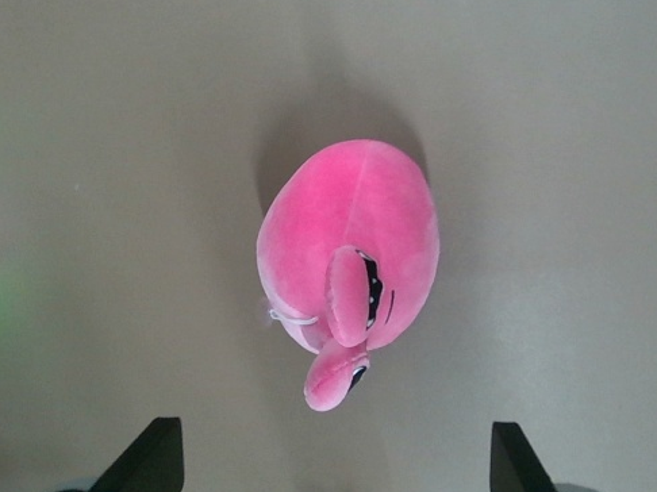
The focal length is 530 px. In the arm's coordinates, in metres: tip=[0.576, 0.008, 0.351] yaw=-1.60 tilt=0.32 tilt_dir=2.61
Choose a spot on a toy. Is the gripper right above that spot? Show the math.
Toy: pixel (346, 265)
Where the gripper would land: (406, 221)
Error right in the picture ≈ -0.032 m
Error up in the picture ≈ -0.009 m
Picture right, in the arm's axes = (cos(yaw), sin(yaw)) = (cos(-1.60), sin(-1.60)) = (-0.029, -1.000)
Picture up, in the arm's axes = (-sin(yaw), cos(yaw)) = (1.000, -0.029)
Move = error right * picture right + error up * picture up = -0.032 * (-0.029, -1.000) + (-0.009) * (1.000, -0.029) = (-0.008, 0.032) m
New position = tip + move = (0.576, 0.008) + (-0.008, 0.032) = (0.568, 0.040) m
Distance to move = sqrt((-0.008)^2 + 0.032^2) = 0.033 m
Lined up (within 0.02 m)? 0.033 >= 0.02, so no
